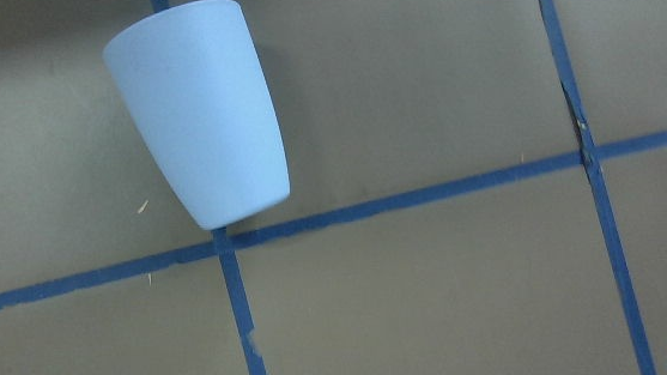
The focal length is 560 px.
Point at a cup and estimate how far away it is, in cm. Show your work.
Pixel: (201, 110)
Endpoints: (163, 12), (250, 215)
Apparent size = √((250 - 163)² + (215 - 12)²) = 221 px
Physical size ≈ 10.6 cm
Depth = focal length · physical size / apparent size = 560 · 10.6 / 221 = 26.9 cm
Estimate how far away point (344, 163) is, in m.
0.347
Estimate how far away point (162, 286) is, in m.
0.335
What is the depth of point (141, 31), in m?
0.265
